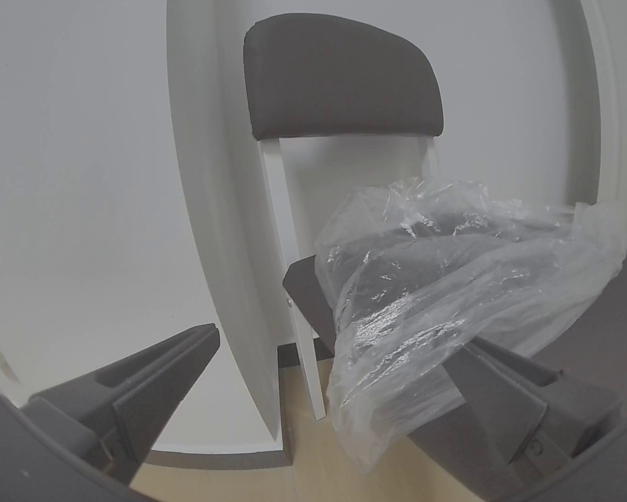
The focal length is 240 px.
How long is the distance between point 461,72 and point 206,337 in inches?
29.62

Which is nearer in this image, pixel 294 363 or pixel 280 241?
pixel 280 241

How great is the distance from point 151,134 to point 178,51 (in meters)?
0.103

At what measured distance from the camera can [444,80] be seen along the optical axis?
0.460 metres

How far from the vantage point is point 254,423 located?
35.7 cm

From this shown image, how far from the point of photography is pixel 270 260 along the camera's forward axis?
0.557m

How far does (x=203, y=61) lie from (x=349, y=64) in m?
0.225

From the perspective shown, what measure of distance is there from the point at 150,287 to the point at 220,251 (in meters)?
0.107

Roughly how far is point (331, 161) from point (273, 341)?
47.8 cm

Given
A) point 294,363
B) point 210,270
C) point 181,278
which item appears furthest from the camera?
point 294,363

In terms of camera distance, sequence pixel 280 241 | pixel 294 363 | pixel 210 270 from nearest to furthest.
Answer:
pixel 210 270, pixel 280 241, pixel 294 363

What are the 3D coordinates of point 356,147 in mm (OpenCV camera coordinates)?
(96, -228, 494)

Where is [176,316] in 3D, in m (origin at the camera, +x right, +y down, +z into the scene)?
(-0.160, 0.080, 0.260)

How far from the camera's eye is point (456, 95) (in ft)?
1.568

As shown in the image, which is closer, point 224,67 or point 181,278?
point 181,278

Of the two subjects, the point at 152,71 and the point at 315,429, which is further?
the point at 315,429

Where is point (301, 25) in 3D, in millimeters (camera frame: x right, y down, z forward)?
(-21, -312, 245)

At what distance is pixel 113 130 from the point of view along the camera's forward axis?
0.574 ft

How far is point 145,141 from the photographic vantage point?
187 millimetres

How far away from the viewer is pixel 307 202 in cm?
52.2

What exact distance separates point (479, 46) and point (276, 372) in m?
1.027

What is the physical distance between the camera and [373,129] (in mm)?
328

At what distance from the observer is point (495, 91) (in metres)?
0.484
